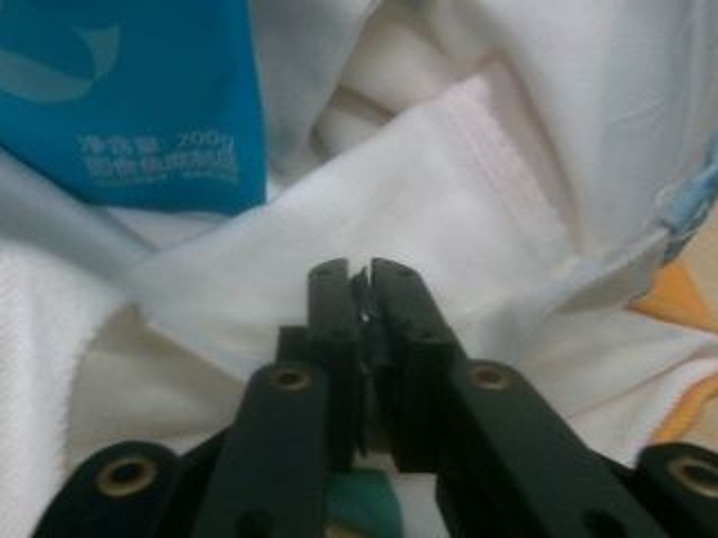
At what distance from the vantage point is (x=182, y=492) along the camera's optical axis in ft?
0.175

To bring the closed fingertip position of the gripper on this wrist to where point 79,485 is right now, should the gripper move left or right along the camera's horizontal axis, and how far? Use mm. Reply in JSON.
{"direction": "left", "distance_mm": 29}

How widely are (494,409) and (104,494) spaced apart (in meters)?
0.048

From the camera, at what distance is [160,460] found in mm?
55

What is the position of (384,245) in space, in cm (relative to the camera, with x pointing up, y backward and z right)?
(0.6, -12.3, 0.6)

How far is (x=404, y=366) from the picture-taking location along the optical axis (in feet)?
0.256

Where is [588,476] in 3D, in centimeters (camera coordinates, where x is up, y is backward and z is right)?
(-2.3, -5.5, 2.5)

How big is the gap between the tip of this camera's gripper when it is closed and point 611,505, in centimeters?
6.9

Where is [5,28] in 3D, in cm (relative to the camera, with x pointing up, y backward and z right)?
(4.5, -8.3, -6.5)

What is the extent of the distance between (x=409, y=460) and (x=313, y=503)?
0.033 meters

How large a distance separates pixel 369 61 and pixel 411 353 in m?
0.104

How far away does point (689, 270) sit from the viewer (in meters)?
0.157

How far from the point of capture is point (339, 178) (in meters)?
0.119

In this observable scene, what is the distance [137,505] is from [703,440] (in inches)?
5.44

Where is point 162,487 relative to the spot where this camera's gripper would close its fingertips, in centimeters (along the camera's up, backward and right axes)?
(-1.8, 6.1, -2.0)

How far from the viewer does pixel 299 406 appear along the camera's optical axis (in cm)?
6.3

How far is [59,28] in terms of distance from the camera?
84 millimetres

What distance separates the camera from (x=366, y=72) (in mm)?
149

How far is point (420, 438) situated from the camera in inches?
3.09
